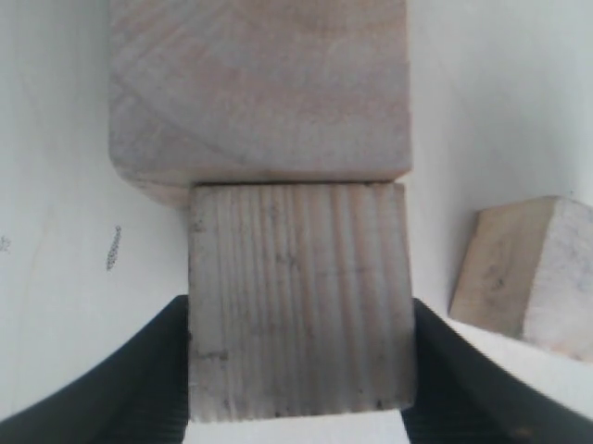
**Question:** Compare the depth of pixel (428,385) and pixel (104,63); which is closer to the camera?
**Answer:** pixel (428,385)

**Question:** How long would a straight line from the smallest cube at (532,277) to pixel (428,385) be?
**Answer:** 0.04 m

**Question:** Please report the distance between the lens and the smallest cube at (532,277).
**Answer:** 0.12 m

**Question:** how much farther is pixel (31,209) compared to pixel (179,67)
**Answer:** 0.06 m

**Question:** Quick one: depth of pixel (231,239)?
**Answer:** 0.09 m

**Question:** I'd like the distance from the camera to pixel (270,182).
**Answer:** 0.09 m

